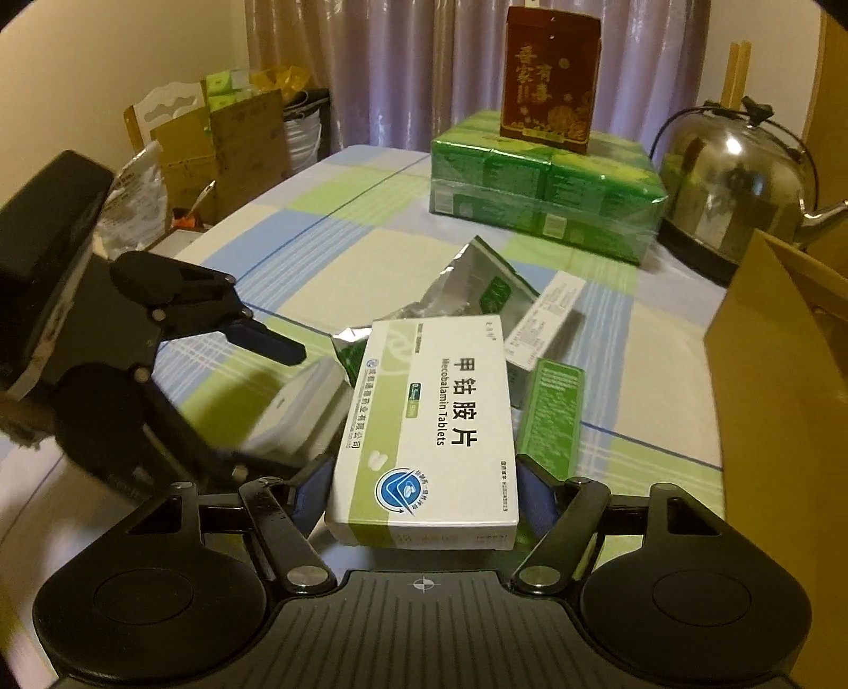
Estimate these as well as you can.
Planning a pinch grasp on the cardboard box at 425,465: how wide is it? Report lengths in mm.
62 mm
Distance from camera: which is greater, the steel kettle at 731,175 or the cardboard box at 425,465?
the steel kettle
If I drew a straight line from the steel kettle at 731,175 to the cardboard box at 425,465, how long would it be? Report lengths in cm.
49.7 cm
